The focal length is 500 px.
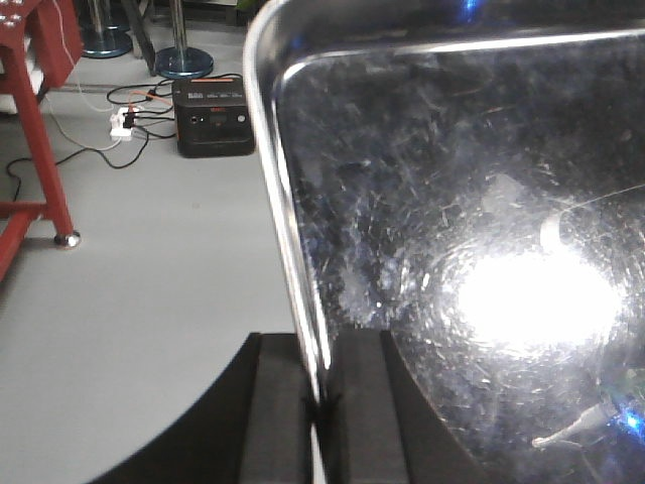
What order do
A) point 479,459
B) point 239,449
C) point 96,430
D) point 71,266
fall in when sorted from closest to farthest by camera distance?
point 239,449, point 479,459, point 96,430, point 71,266

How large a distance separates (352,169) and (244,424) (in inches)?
4.01

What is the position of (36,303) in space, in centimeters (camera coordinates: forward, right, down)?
(151.9, -82.5, 25.0)

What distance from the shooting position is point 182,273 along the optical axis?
5.406 ft

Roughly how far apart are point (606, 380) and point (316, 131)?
0.127 meters

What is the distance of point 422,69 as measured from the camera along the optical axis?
0.174m

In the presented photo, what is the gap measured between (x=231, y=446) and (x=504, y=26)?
185 mm

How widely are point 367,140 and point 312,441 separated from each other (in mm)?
106

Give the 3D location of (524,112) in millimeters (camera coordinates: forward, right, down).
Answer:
(179, 76, -38)

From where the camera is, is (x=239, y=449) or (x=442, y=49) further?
(x=442, y=49)

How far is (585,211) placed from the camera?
0.181 metres

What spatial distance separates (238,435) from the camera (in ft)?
0.262

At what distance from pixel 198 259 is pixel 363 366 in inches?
65.42

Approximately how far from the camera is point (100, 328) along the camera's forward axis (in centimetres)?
141.1

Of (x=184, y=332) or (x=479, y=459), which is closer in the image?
(x=479, y=459)

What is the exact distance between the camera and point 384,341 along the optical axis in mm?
106

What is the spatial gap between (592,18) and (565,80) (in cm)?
3.9

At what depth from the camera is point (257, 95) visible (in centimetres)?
16.7

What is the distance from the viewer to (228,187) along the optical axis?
81.07 inches

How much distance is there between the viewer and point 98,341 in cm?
136.2

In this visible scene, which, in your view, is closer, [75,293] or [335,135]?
[335,135]

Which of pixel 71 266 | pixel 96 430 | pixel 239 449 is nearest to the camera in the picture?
pixel 239 449

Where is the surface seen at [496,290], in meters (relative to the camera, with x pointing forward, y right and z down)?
(0.162, 0.060, 0.023)
